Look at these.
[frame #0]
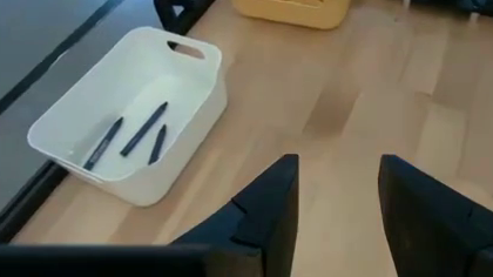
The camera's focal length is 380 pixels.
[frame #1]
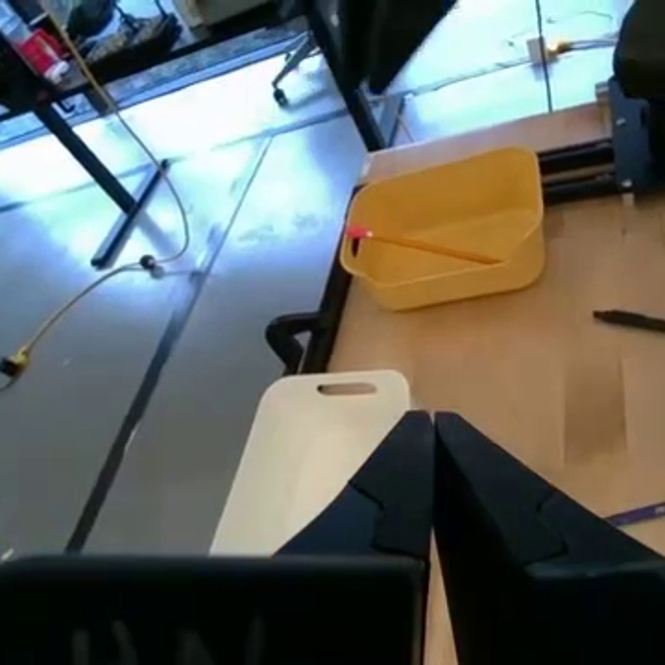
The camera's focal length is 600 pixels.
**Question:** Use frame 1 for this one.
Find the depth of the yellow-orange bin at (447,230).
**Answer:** 0.688 m

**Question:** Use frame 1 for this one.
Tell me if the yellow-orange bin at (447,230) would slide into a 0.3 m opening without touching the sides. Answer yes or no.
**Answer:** yes

